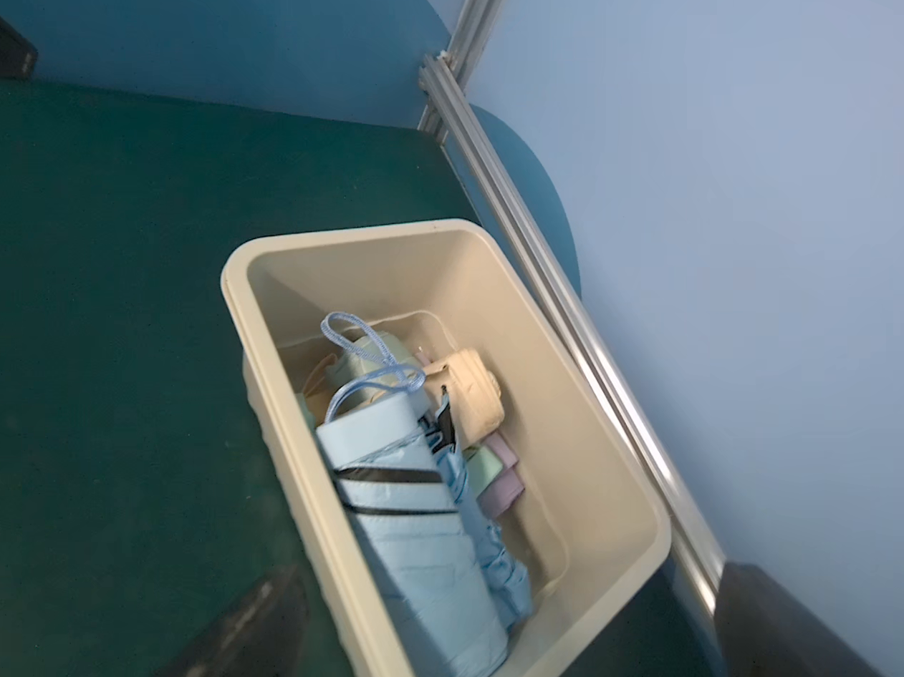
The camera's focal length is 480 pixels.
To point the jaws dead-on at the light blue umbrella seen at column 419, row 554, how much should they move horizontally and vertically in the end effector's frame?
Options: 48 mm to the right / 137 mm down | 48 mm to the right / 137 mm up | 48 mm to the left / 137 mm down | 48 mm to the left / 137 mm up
48 mm to the left / 137 mm down
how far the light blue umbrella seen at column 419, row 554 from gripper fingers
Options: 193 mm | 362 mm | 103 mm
193 mm
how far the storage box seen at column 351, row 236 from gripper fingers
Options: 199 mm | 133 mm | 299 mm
299 mm
